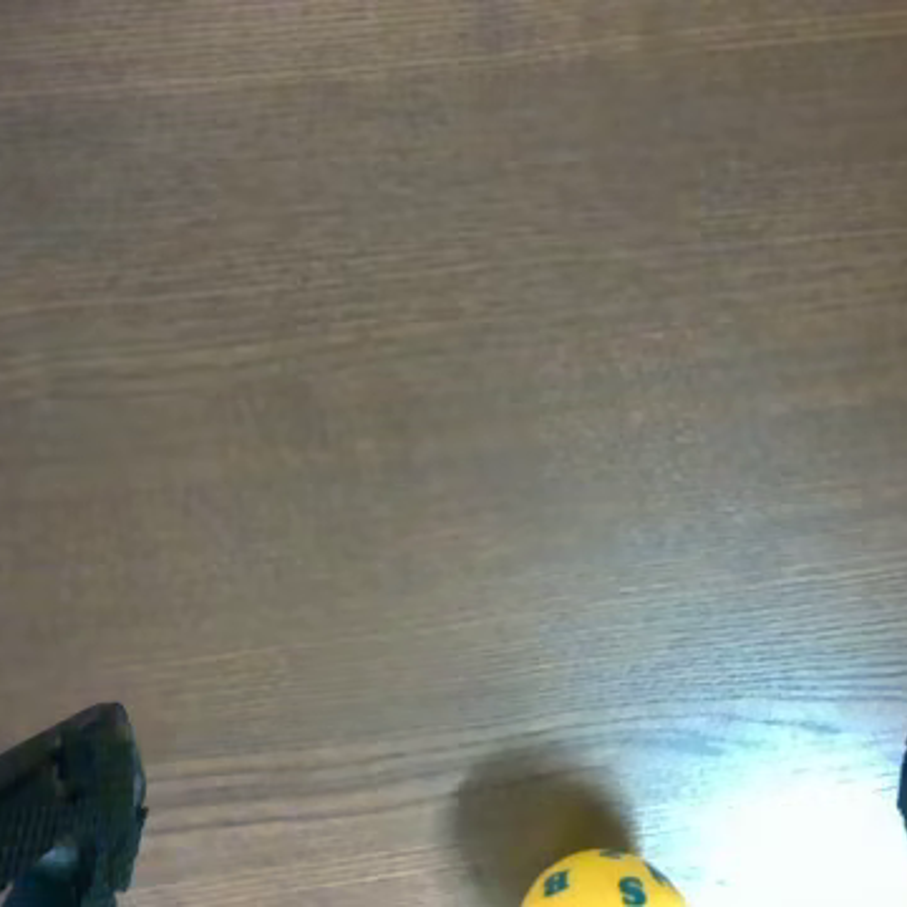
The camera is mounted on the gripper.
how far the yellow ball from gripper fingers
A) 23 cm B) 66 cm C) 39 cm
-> A) 23 cm
